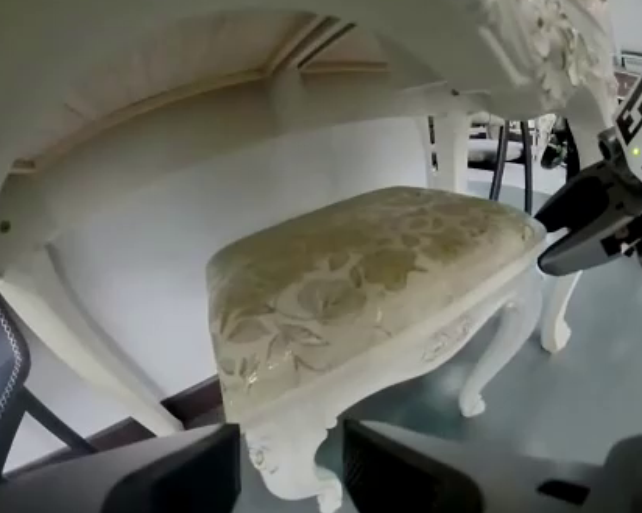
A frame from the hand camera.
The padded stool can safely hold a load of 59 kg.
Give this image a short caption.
Robot gripper reaching toward ornate white furniture
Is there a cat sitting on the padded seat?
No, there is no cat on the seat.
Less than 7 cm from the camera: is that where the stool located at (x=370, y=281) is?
Nope
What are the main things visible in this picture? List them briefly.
Upholstered stool, white carved table, robot grippers, wall, floor
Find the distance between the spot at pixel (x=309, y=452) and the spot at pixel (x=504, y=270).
Roughly 21.6 cm
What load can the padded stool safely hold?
59 kg
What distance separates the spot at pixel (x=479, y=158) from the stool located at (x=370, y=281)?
Roughly 82.6 cm
